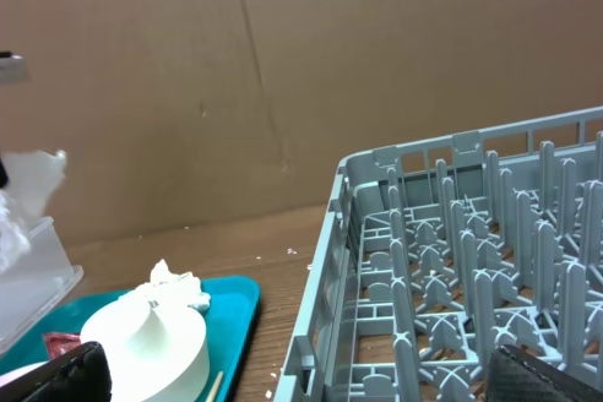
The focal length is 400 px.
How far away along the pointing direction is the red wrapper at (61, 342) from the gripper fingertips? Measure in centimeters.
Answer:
25.2 centimeters.
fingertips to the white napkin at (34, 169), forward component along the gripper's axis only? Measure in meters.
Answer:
0.329 meters.
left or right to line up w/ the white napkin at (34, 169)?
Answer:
Left.
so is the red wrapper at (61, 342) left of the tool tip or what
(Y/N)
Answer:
Y.
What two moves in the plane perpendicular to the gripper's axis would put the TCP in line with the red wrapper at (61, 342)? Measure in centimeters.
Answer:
25.0 centimeters to the left, 22.1 centimeters down.
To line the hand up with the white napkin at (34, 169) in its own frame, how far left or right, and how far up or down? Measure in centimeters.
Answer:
28.1 centimeters to the left, 5.5 centimeters down.
